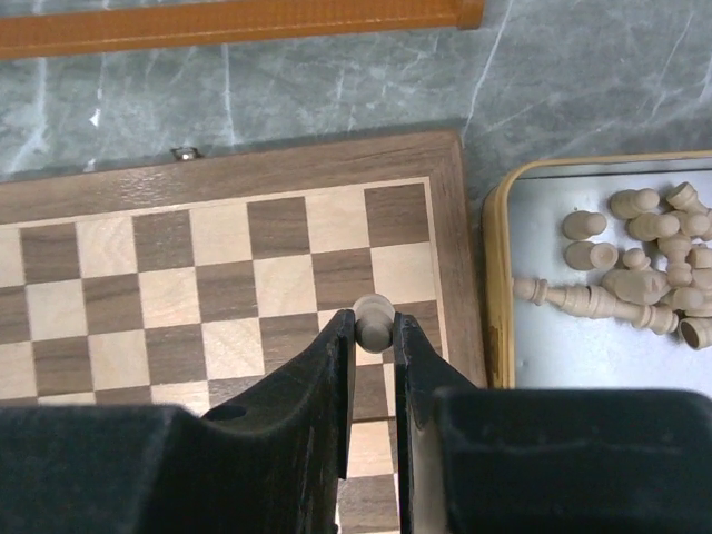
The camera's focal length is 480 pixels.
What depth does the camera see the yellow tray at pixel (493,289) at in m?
0.235 m.
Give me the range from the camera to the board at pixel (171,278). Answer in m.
0.260 m.
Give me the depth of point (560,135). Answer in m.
0.261 m.
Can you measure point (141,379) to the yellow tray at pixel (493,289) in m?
0.189 m.
